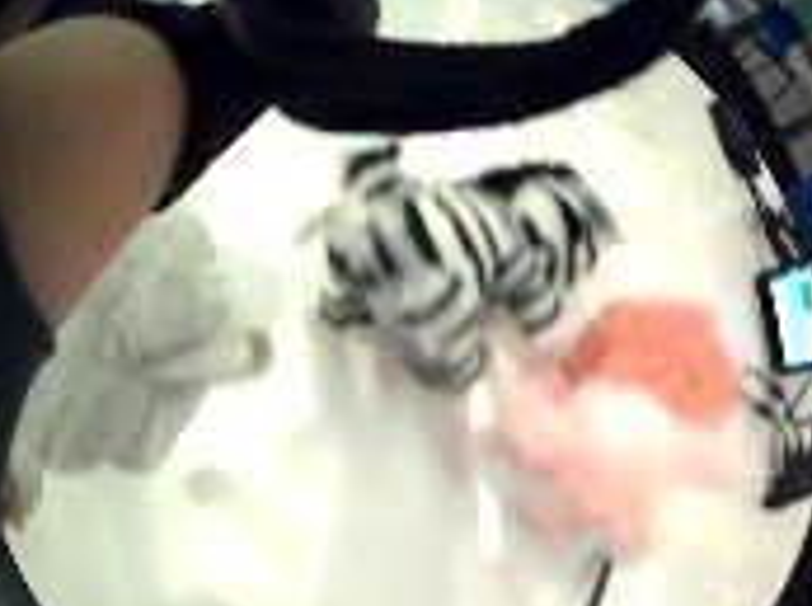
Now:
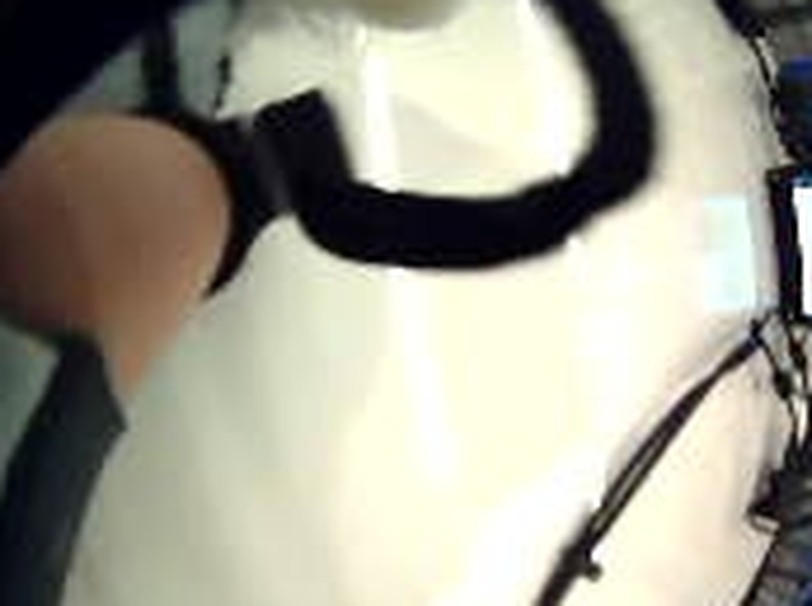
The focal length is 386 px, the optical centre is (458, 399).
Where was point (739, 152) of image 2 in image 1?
[737, 269]
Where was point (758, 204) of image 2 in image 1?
[751, 302]
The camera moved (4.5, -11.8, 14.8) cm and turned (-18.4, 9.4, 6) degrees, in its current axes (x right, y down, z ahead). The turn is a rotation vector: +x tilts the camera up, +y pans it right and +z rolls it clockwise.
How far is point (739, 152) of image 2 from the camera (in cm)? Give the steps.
Match in image 1: (737, 269)
Lens distortion: too large to triangulate
Depth by eye ≈ 19.3 cm
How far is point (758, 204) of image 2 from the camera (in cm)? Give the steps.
Match in image 1: (751, 302)
Lens distortion: too large to triangulate
Depth by eye ≈ 21.0 cm
